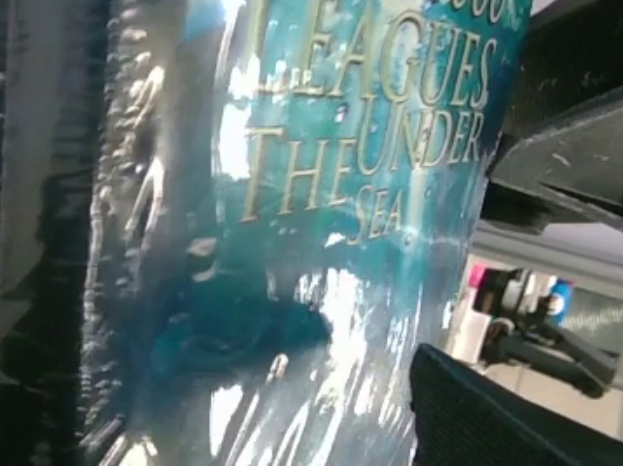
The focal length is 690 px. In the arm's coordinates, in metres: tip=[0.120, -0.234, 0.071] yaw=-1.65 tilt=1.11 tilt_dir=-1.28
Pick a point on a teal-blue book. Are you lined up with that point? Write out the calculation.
Teal-blue book: at (239, 58)
Where the gripper would land, going straight down: (204, 355)
Offset right in the picture ≈ -0.020 m, after correcting for the viewing angle (in raw pixels, the point is right of the landing spot)
Offset up in the picture ≈ 0.071 m
Picture right, in the arm's axes = (cos(yaw), sin(yaw)) = (cos(-1.65), sin(-1.65)) = (-0.079, -0.997)
Picture up, in the arm's axes = (-sin(yaw), cos(yaw)) = (0.997, -0.079)
Move = offset right × picture right + offset up × picture up = -0.020 × (-0.079, -0.997) + 0.071 × (0.997, -0.079) = (0.072, 0.014) m
Target = tip + move = (0.120, -0.234) + (0.072, 0.014) = (0.192, -0.220) m
Length of the move = √(0.072² + 0.014²) = 0.073 m
Lined up (within 0.02 m)? 0.073 ≥ 0.02, so no
